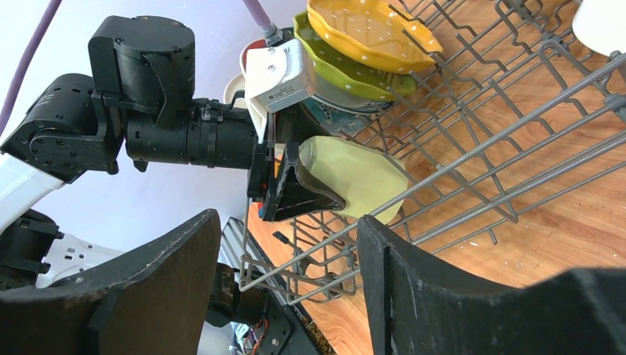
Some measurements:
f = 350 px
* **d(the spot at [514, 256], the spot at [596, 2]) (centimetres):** 22
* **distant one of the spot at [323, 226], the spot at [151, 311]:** spot at [323, 226]
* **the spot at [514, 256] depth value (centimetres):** 34
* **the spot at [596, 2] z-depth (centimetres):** 26
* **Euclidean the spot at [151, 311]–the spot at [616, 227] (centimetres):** 36
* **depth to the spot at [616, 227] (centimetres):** 29
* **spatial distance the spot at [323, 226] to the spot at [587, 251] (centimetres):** 31
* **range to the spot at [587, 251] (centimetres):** 30
